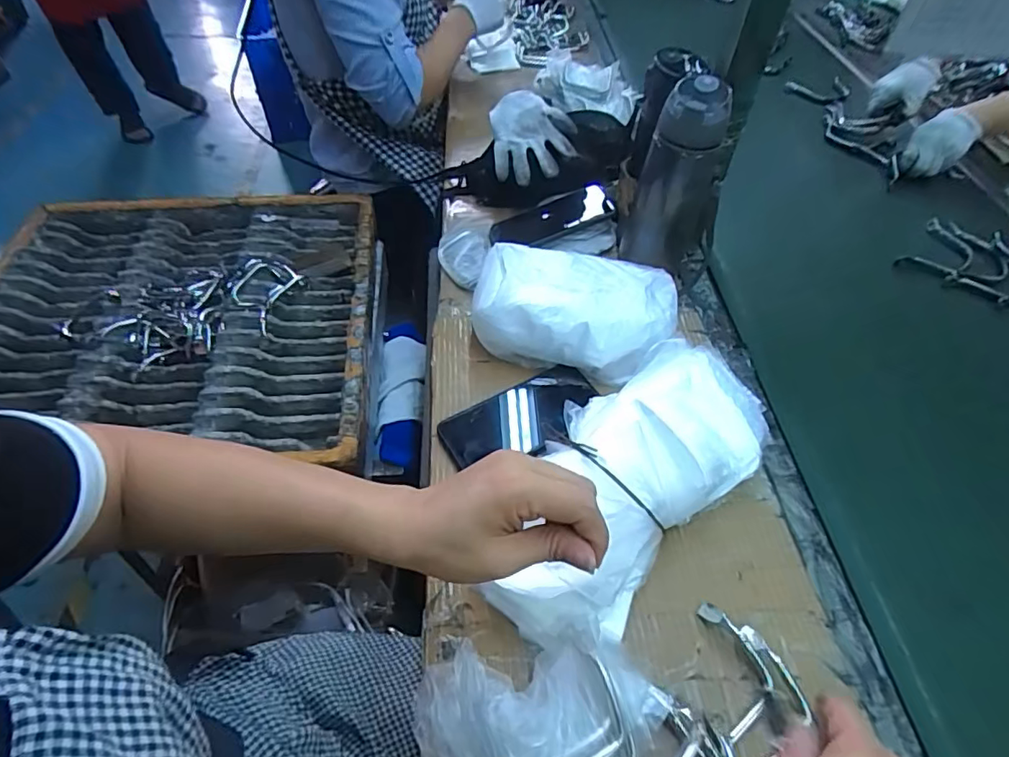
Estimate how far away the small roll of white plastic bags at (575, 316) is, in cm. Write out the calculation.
Opposite edges: (474, 290), (673, 335)
Actual size ≈ 22.7 cm
Apparent size = √((673 - 474)² + (335 - 290)²) = 204 px
Focal length ≈ 540 px
Distance = focal length × actual size / apparent size = 540 × 22.7 / 204 = 60.1 cm
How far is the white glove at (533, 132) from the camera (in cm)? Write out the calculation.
Opposite edges: (526, 90), (526, 186)
Actual size ≈ 13.7 cm
Apparent size = 186 - 90 = 96 px
Distance = focal length × actual size / apparent size = 540 × 13.7 / 96 = 77.1 cm
